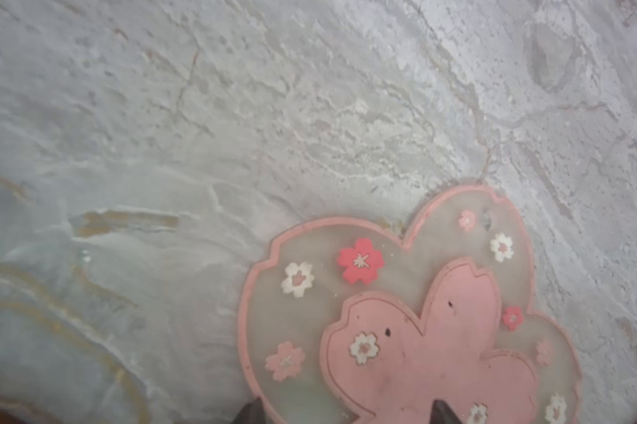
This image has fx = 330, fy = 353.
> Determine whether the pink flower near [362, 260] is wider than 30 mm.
Nope.
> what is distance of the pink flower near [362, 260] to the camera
Approx. 112 mm.
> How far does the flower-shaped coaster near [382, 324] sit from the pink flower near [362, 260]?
Approx. 22 mm.
